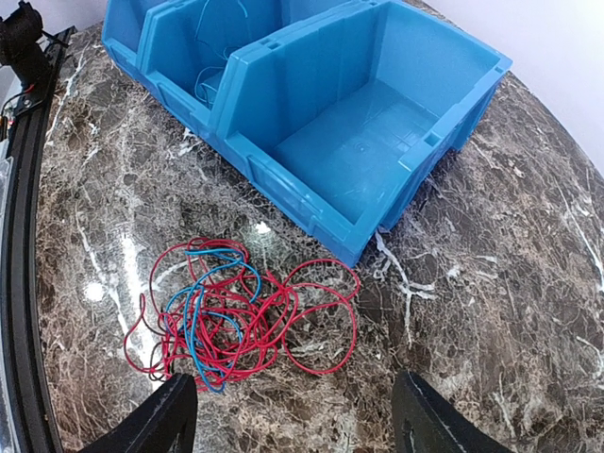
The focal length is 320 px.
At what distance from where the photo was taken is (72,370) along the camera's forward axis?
21.7 cm

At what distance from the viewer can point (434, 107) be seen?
33.1 centimetres

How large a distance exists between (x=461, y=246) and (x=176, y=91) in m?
0.308

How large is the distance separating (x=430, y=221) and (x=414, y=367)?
131mm

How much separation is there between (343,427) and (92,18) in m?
0.846

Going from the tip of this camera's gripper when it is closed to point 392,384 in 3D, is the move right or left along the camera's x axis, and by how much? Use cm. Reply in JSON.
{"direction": "right", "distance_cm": 7.4}

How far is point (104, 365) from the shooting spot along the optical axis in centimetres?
22.1

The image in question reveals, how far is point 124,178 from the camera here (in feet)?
1.006

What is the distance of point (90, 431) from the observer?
194 millimetres

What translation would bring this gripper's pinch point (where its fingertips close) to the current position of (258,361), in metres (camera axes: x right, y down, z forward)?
(-0.027, 0.049, 0.134)

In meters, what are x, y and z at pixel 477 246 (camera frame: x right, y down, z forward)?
(0.171, 0.018, 0.267)

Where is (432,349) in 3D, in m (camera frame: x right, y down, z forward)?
(0.111, 0.097, 0.228)

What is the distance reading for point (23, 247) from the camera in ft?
0.886

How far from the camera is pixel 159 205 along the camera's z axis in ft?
0.952

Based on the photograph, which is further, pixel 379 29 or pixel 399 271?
pixel 379 29

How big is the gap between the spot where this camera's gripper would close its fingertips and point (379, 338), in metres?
0.159

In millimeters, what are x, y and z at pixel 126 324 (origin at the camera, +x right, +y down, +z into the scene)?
(-139, 81, 239)

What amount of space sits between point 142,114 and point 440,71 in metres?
0.347

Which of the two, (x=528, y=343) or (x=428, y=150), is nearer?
(x=428, y=150)

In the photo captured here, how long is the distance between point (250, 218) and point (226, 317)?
3.55 inches

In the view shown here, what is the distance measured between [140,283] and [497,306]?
0.313m

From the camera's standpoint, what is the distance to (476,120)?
0.917ft

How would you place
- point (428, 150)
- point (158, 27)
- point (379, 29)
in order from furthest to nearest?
point (379, 29) → point (158, 27) → point (428, 150)

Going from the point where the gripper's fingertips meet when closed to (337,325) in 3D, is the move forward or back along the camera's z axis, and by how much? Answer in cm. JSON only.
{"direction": "forward", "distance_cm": 14.6}

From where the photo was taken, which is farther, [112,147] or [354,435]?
[112,147]

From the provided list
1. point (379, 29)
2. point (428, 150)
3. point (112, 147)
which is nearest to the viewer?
point (428, 150)

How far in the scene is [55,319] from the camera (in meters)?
0.237
